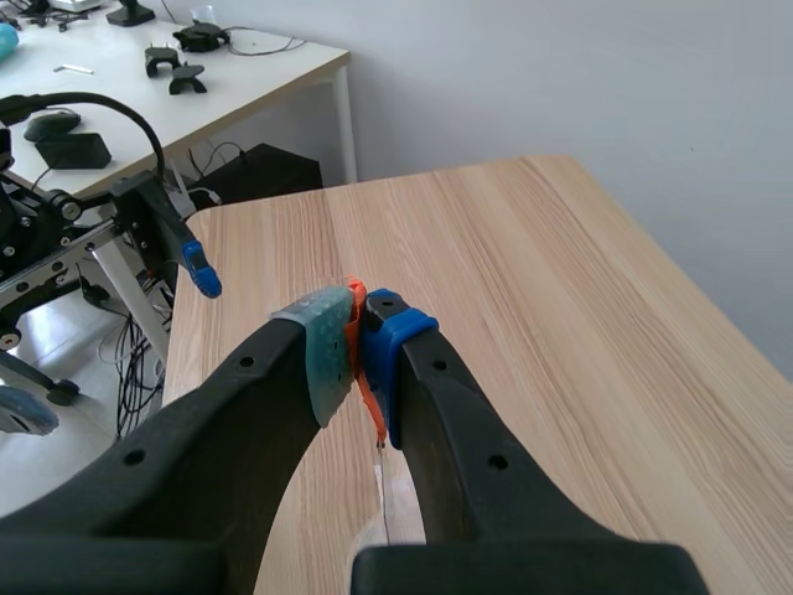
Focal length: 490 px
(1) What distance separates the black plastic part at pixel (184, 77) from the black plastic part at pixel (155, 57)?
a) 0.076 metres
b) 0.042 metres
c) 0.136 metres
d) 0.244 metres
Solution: c
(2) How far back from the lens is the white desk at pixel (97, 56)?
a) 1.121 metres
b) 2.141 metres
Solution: a
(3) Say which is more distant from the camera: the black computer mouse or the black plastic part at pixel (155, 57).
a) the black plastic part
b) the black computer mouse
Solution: a
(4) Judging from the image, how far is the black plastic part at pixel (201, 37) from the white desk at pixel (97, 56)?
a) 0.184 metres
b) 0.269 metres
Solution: b
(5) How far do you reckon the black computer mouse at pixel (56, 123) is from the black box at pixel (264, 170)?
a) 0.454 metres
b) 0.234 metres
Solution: a
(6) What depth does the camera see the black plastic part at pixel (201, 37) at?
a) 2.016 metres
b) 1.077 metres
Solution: b
